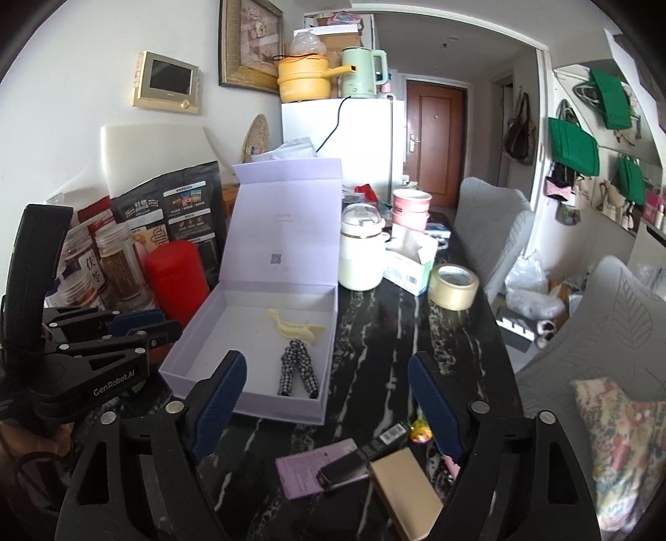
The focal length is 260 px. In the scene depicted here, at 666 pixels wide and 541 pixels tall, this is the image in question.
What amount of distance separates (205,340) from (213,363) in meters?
0.056

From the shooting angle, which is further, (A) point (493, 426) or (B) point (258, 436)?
(B) point (258, 436)

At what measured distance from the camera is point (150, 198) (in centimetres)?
38.2

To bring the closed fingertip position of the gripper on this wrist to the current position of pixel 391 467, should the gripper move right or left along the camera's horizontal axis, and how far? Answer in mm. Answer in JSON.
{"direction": "right", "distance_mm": 62}

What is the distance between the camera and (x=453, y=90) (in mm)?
2593

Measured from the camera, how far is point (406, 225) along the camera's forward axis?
518mm

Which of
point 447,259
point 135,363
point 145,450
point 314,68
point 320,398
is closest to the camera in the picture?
point 145,450

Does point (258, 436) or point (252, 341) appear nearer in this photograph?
point (258, 436)

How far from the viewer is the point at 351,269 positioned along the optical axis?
488 mm

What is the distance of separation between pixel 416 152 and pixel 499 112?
4.959 ft

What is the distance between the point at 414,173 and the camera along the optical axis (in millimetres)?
3496

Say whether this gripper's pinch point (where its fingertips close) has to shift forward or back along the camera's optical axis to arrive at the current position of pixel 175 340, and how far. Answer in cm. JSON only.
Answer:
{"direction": "forward", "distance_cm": 5.3}

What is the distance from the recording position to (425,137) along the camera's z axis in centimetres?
316.0

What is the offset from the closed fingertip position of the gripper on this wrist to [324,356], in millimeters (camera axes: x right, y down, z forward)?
(-6, 72, 246)

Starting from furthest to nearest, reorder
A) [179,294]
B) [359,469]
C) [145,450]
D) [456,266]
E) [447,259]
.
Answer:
1. [447,259]
2. [456,266]
3. [179,294]
4. [359,469]
5. [145,450]

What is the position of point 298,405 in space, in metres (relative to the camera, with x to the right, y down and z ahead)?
(-0.033, 0.135, 0.262)

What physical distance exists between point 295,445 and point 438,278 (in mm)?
383

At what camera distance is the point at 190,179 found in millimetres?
403

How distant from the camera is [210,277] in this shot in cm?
48.0

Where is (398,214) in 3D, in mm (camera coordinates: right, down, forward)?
(151, -150, 520)

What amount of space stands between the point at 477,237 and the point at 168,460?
82.2 centimetres

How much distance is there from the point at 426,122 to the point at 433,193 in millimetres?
1128

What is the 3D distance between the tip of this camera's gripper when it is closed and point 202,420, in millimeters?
74

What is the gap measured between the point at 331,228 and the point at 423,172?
12.122 ft

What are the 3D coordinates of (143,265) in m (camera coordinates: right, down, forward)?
(-0.302, -0.031, 0.340)

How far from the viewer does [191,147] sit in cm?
55.4

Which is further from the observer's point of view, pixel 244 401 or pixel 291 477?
pixel 244 401
